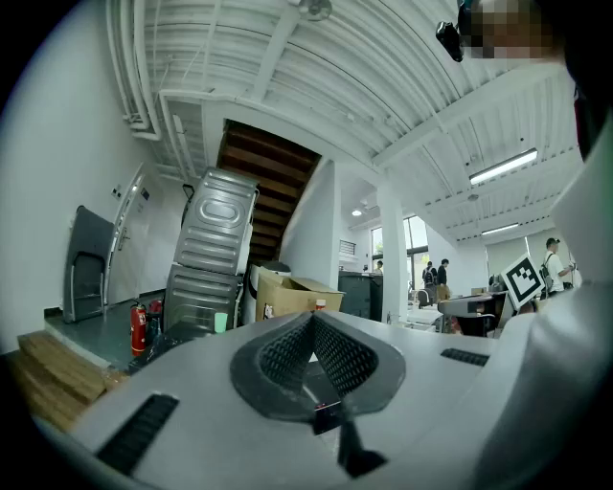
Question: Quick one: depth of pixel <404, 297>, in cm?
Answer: 150.3

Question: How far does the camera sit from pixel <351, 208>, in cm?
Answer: 460.7

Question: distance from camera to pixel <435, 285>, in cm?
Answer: 363.2

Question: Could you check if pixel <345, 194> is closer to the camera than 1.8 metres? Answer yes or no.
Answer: no

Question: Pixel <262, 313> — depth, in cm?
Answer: 94.2

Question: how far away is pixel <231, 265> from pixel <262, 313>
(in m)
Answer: 0.421

